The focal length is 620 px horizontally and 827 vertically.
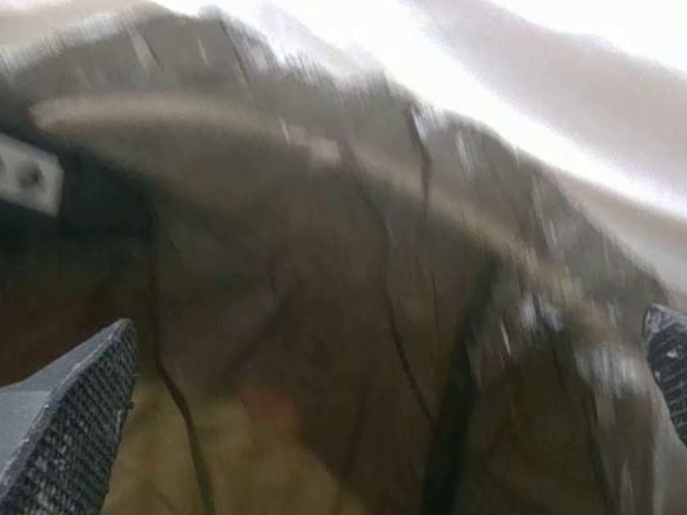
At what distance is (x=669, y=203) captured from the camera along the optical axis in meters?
0.390

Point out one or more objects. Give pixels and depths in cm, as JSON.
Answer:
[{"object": "bedsheet", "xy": [614, 82], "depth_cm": 38.6}]

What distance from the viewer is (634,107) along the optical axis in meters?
0.386

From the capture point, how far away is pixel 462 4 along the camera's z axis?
393mm

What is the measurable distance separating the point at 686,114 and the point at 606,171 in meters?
0.052

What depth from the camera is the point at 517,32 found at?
39.0cm

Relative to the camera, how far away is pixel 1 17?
1.390ft

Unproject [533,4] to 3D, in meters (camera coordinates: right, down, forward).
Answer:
(0.117, -0.116, 0.388)

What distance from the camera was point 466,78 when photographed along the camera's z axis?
1.294 feet

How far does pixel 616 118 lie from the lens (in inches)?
15.26

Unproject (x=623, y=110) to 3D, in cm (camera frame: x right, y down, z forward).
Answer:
(17.3, -6.8, 38.7)

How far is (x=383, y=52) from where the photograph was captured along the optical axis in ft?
1.302
